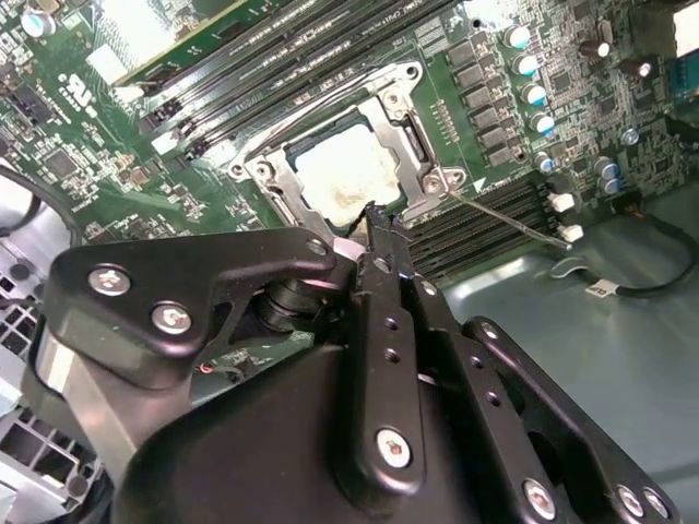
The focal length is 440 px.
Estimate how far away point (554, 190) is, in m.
0.205
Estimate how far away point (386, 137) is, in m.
0.199
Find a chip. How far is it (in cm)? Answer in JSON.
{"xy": [344, 176], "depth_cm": 20.8}
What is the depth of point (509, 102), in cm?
19.8
